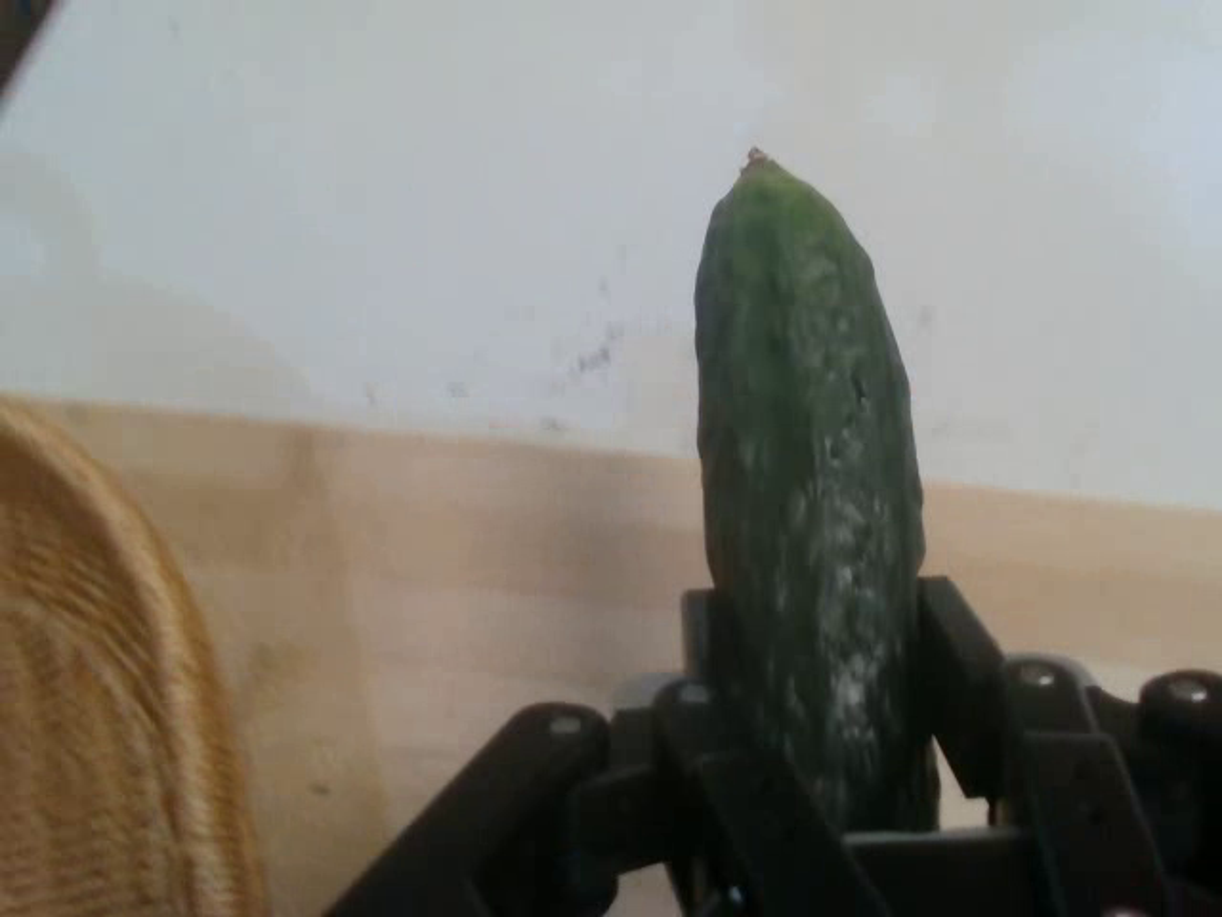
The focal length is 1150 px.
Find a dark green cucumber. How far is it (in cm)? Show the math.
Pixel: (808, 449)
Edges: (704, 499), (920, 484)
Size in pixels = sqrt((920 - 704)^2 + (499 - 484)^2) = 217 px
Physical size: about 3.2 cm
Depth = focal length * physical size / size in pixels = 1150 * 3.2 / 217 = 17.0 cm
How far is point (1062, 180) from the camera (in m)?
0.396
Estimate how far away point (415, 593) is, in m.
0.348
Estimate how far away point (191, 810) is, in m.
0.253
